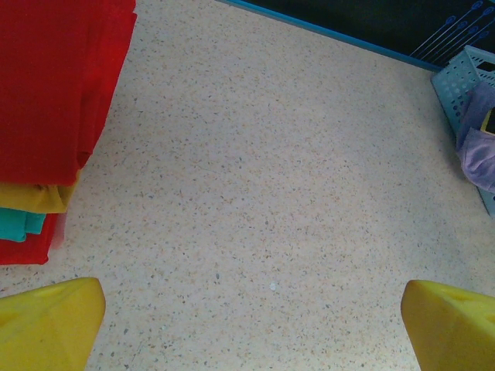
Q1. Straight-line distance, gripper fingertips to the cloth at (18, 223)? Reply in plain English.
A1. The gap is 19.4 centimeters.

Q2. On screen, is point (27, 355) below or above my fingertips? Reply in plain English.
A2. Point (27, 355) appears below the fingertips in the shot.

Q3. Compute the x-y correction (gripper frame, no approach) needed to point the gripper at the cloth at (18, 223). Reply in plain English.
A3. It's 16.0 centimeters left and 4.4 centimeters down.

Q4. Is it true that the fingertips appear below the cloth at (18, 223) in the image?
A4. Yes.

